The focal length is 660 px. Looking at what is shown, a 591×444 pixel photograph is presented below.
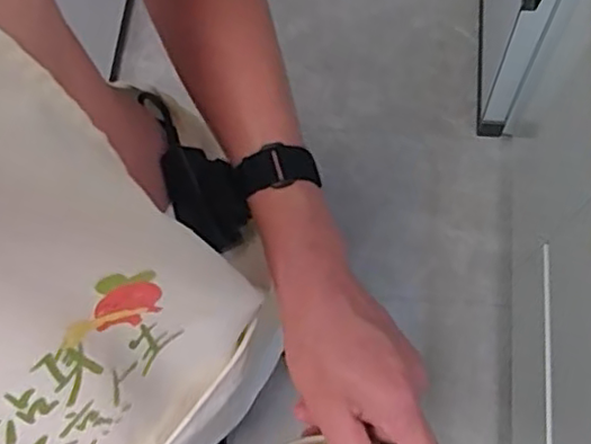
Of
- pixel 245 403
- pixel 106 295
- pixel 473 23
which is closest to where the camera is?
pixel 106 295

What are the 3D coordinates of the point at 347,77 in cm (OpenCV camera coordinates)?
(13.6, -37.6, 169.1)

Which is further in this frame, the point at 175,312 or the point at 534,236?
the point at 534,236

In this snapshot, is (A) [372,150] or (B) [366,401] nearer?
(B) [366,401]

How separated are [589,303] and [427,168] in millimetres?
488

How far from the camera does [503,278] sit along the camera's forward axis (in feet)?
4.832

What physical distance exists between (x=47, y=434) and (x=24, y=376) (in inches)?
2.24

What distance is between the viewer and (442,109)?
5.248 ft

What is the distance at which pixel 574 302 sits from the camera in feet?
4.532

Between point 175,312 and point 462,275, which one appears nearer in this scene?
point 175,312

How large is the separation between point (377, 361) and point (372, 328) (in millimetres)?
19

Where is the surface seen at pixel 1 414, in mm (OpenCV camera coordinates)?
(-131, 86, 327)

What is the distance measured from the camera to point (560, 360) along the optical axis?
1393 millimetres

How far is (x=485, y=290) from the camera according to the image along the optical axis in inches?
58.49

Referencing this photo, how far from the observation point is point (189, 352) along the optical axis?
0.420m

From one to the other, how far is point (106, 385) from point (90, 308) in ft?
0.219

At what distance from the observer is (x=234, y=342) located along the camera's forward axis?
44.2 cm

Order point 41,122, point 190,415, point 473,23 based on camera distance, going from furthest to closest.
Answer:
point 473,23, point 190,415, point 41,122

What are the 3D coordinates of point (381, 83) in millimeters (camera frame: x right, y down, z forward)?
(222, -356, 1670)

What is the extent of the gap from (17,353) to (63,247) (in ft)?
0.189

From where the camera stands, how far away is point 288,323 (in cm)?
39.7

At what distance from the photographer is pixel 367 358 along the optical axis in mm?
384

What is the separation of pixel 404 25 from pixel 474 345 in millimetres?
824
